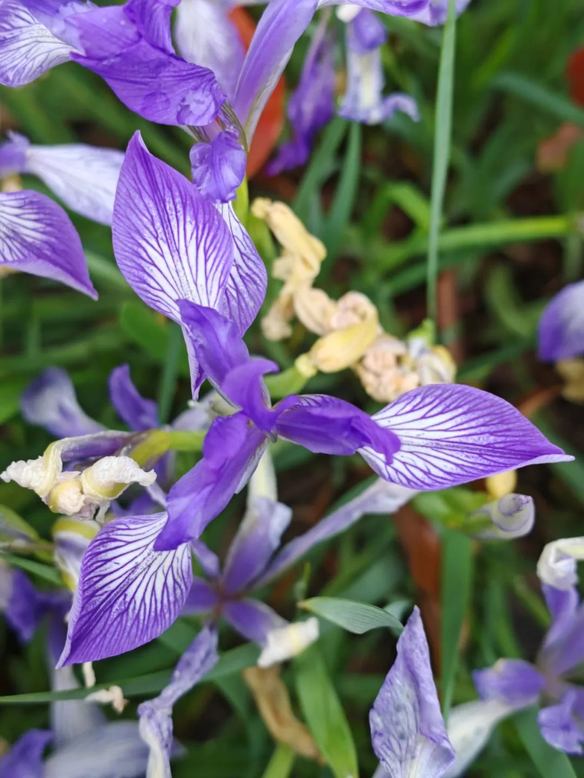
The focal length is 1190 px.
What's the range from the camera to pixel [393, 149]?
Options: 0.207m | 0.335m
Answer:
0.335m
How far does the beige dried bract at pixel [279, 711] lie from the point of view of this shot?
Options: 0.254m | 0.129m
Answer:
0.254m
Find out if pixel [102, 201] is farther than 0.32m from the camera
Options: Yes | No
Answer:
No
